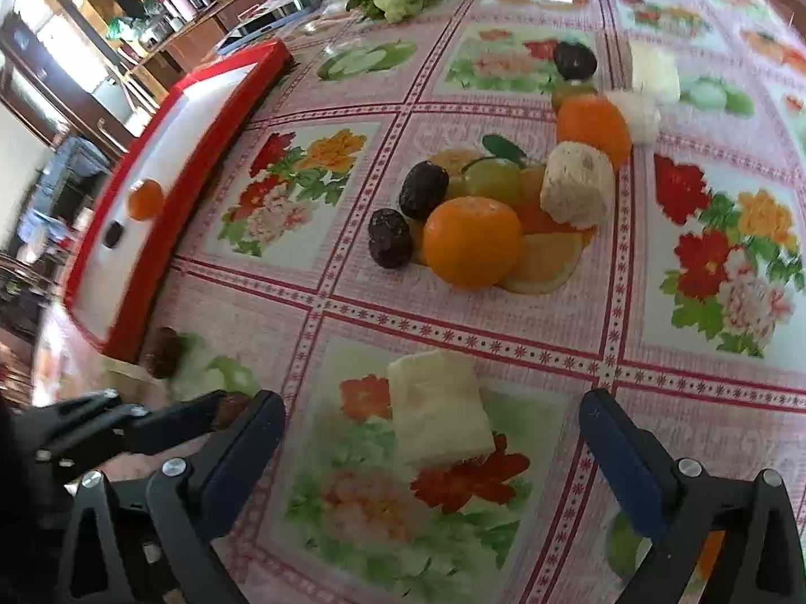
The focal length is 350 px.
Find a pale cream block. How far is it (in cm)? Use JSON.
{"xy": [440, 412], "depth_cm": 10.1}
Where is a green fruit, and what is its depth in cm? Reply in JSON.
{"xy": [493, 180], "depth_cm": 13.2}
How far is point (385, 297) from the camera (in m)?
0.144
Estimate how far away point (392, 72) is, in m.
0.203
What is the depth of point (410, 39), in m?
0.217
